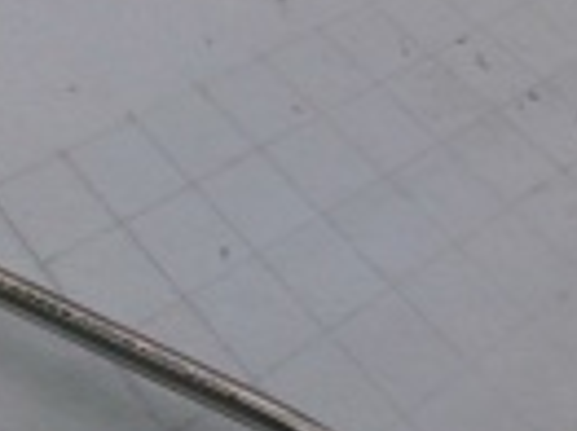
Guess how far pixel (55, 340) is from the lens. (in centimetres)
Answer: Approximately 19.1 centimetres
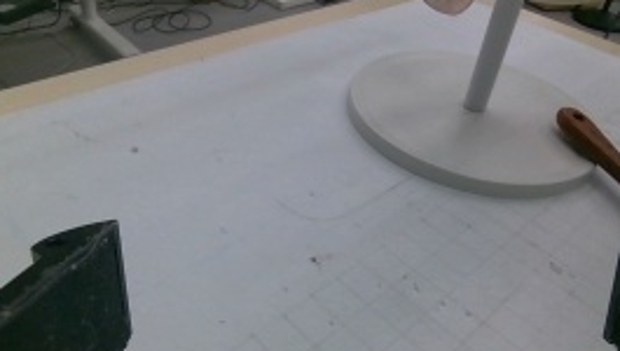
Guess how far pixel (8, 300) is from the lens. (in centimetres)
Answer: Approximately 6.2 centimetres
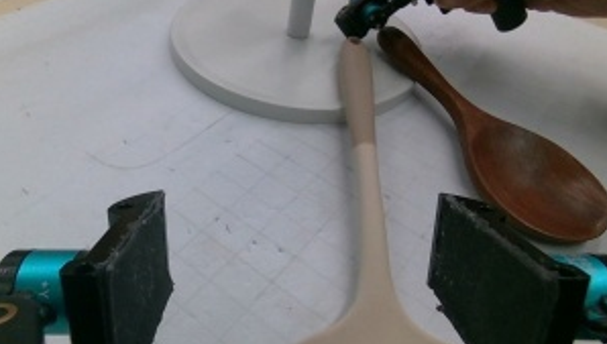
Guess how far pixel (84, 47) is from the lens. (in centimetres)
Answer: Approximately 34.1 centimetres
